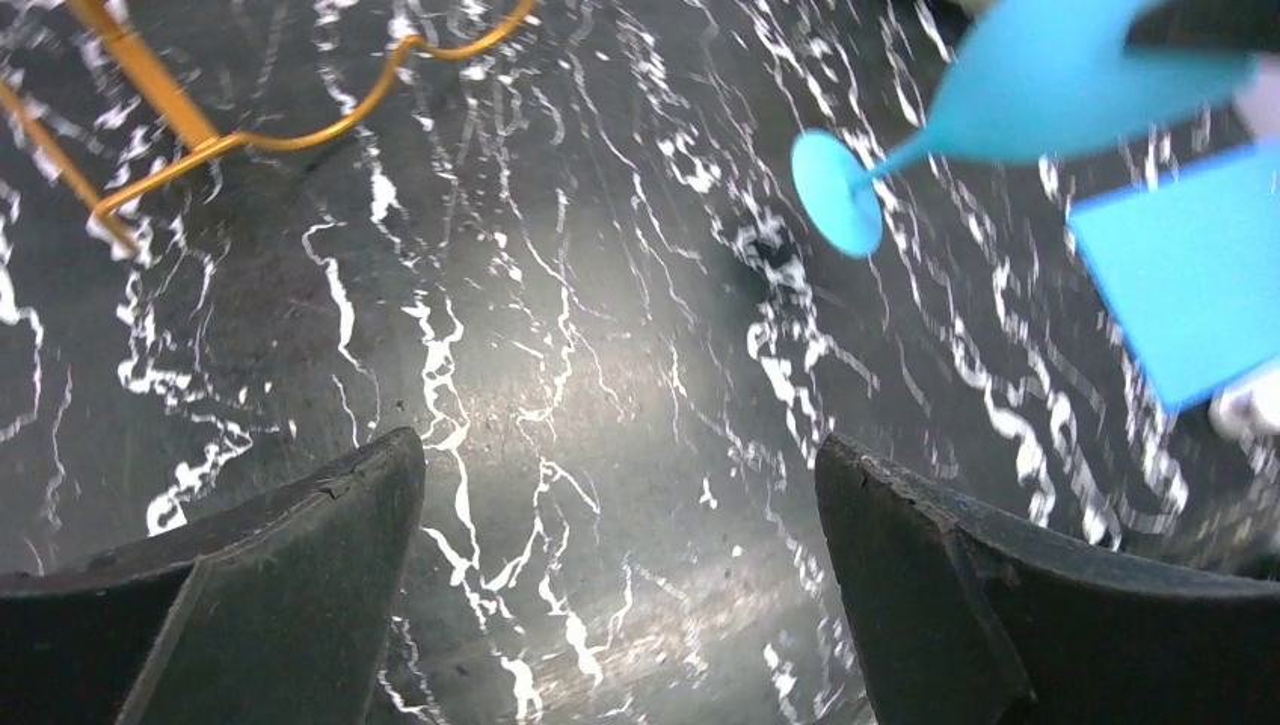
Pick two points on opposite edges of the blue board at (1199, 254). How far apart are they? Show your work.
Real size: about 16.4 cm
Edges: (1172, 177), (1242, 375)
Apparent size = sqrt((1242 - 1172)^2 + (375 - 177)^2) = 210 px
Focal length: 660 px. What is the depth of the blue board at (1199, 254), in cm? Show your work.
Depth = focal length * real size / apparent size = 660 * 16.4 / 210 = 51.5 cm
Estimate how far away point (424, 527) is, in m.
0.324
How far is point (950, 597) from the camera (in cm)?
8.7
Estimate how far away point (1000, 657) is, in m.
0.075
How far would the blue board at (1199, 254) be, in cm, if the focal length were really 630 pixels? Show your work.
Depth = focal length * real size / apparent size = 630 * 16.4 / 210 = 49.2 cm
